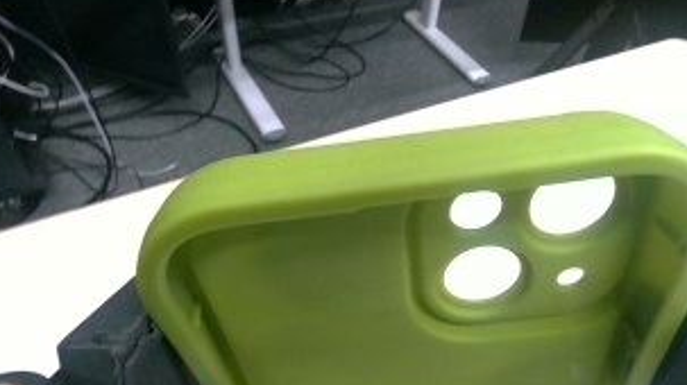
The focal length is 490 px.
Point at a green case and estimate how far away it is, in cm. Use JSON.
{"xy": [402, 343], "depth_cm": 8.3}
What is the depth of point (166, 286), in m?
0.064
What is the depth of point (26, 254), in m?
0.332
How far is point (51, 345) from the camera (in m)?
0.291
